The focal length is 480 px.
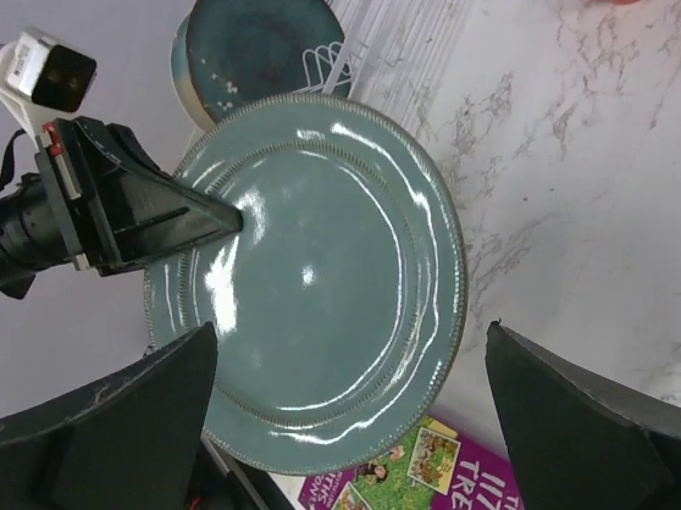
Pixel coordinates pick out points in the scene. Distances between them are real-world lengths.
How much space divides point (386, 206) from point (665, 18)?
1.000ft

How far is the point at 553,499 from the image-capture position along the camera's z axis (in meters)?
0.096

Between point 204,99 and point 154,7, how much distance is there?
0.272 meters

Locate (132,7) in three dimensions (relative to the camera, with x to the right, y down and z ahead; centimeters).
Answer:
(-29.5, -35.1, 69.2)

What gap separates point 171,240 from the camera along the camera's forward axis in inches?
12.19

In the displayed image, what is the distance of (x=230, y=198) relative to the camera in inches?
12.24

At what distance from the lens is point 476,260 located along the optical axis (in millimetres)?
417

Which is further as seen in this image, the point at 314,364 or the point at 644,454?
the point at 314,364

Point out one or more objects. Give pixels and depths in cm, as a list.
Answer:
- plate (324, 269): 27.9 cm

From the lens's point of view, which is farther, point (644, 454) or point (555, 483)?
point (555, 483)

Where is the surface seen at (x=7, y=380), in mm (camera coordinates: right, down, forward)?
(-500, 188, 722)

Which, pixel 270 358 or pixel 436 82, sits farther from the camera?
pixel 436 82

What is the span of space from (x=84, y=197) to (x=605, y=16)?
44.1cm

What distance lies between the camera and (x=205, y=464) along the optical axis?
1.856ft

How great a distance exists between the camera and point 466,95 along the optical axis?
0.500 metres

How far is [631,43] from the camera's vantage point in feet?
1.262

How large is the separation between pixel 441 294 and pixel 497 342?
10.0 centimetres

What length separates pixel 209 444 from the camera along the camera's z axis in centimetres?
57.2
